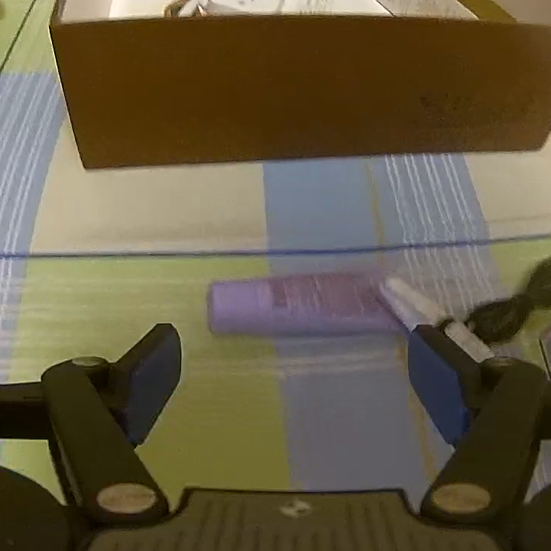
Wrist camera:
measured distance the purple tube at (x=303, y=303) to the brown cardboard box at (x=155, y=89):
0.146 metres
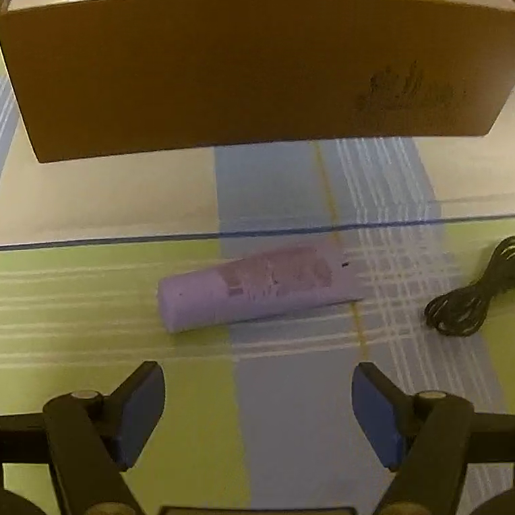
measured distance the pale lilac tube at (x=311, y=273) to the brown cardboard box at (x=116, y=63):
0.159 metres
